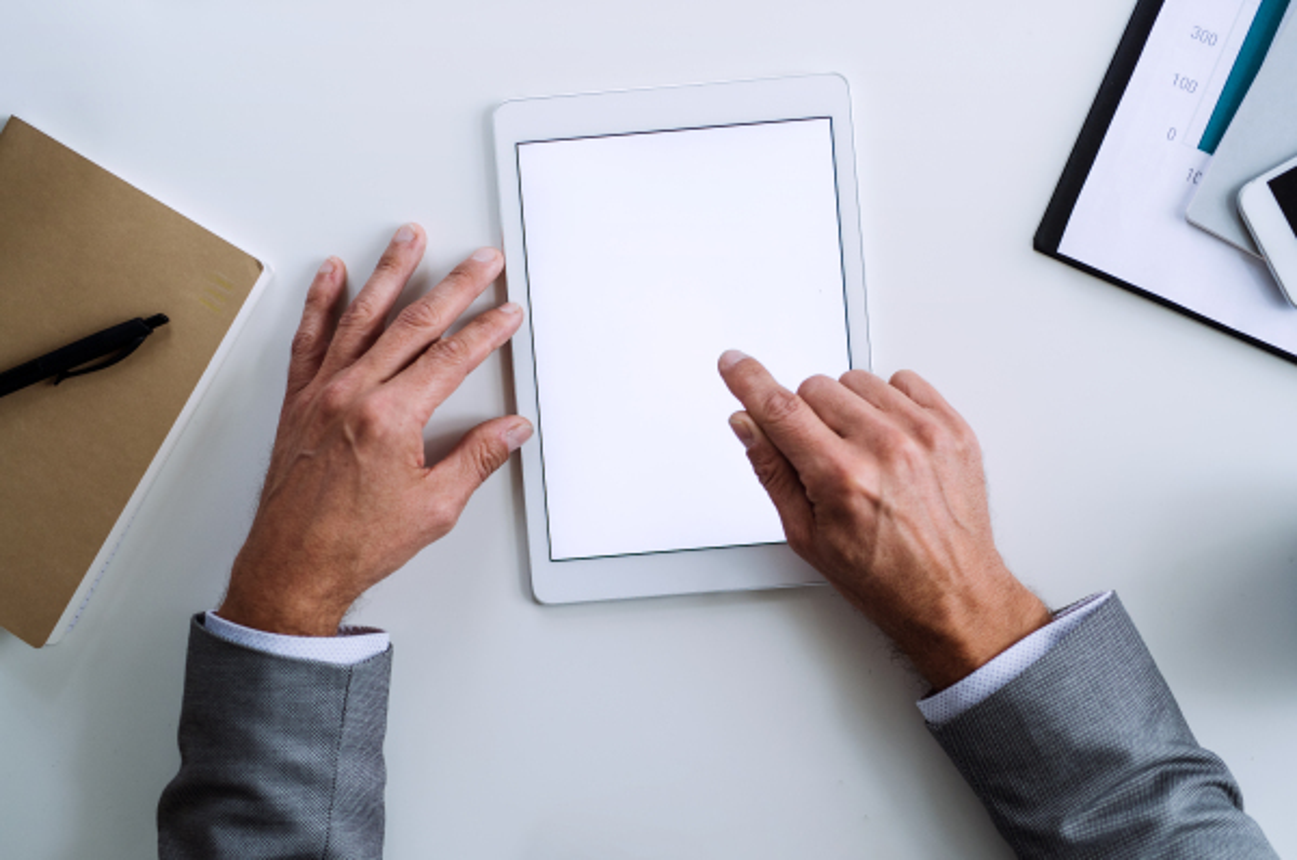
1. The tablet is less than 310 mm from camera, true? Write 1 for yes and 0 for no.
0
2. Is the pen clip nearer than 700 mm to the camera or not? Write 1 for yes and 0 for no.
1
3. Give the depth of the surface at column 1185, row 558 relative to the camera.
428 mm
